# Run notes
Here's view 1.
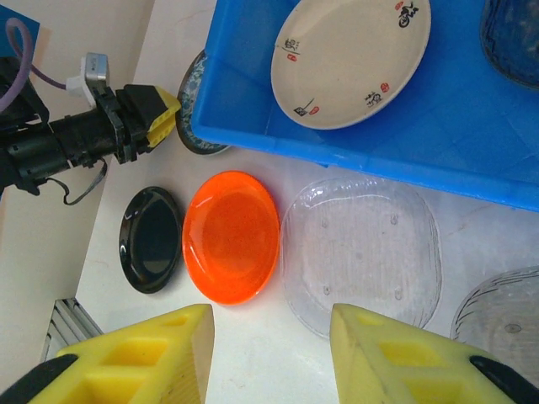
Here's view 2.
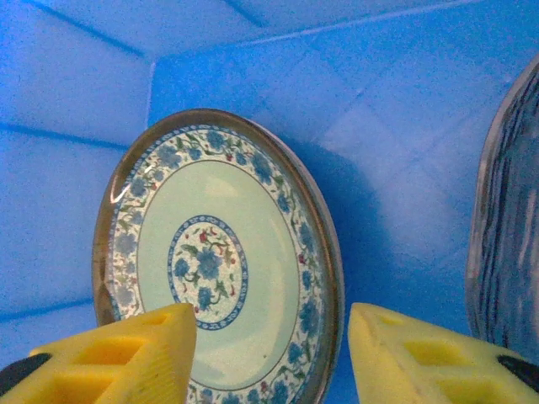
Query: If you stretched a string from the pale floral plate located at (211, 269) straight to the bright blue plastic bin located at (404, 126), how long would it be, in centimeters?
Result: 10.3 cm
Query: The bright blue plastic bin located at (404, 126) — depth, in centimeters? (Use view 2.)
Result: 12.6 cm
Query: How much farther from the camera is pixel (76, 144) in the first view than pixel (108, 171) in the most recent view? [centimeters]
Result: 17.2 cm
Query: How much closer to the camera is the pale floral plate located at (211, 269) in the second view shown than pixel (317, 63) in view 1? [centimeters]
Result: 17.3 cm
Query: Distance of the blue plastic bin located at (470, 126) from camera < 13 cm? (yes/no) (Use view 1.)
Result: no
